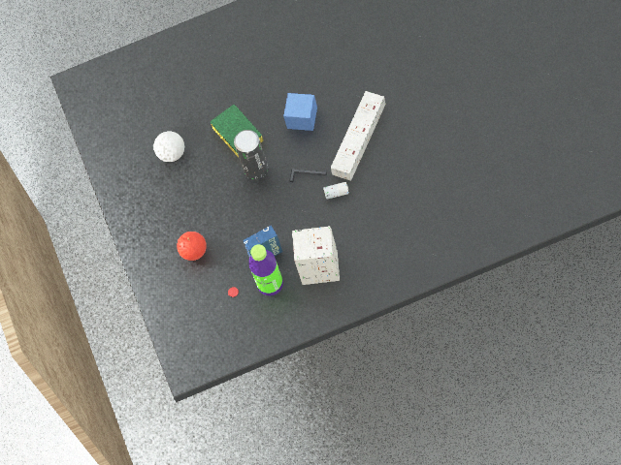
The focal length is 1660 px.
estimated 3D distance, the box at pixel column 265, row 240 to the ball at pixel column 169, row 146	0.33 metres
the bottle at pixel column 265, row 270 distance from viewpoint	3.35 metres
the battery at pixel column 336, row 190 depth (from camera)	3.52 metres
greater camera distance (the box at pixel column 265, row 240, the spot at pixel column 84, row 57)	The spot at pixel column 84, row 57
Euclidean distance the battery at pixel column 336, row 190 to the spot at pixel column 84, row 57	1.25 metres
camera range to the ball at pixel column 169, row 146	3.57 metres
